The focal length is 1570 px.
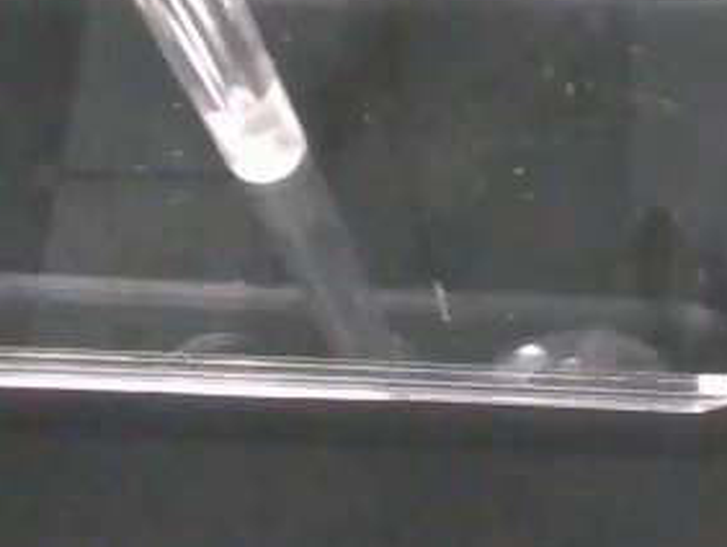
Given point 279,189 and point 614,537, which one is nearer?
point 614,537

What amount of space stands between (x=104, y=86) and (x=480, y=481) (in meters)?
0.12

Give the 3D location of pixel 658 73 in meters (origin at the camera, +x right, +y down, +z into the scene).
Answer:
(0.059, -0.040, 0.311)

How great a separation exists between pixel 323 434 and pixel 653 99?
9.2 centimetres

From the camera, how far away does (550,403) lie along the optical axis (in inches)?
11.38

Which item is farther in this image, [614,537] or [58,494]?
[58,494]

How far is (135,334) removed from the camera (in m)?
0.31

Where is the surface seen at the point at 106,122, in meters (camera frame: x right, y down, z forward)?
(-0.051, -0.031, 0.327)

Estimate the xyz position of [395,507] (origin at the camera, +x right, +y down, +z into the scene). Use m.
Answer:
(0.006, 0.042, 0.287)

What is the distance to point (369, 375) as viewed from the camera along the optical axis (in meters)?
0.30

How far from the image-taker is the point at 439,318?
0.30 m

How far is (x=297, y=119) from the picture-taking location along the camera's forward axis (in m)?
0.31

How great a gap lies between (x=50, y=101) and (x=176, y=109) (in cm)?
2.6

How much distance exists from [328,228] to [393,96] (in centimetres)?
3.1

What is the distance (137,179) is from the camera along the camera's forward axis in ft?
1.05

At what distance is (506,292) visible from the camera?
29.8 cm

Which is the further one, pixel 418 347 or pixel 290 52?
pixel 290 52

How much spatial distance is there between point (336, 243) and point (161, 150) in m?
0.04

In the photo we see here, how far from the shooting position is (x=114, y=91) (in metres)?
0.33

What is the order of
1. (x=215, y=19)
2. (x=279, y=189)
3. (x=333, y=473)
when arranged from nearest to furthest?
(x=215, y=19), (x=333, y=473), (x=279, y=189)

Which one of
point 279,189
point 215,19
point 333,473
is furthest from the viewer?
point 279,189

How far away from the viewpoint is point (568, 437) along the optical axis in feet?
0.94

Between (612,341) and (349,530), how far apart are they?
5.9 centimetres
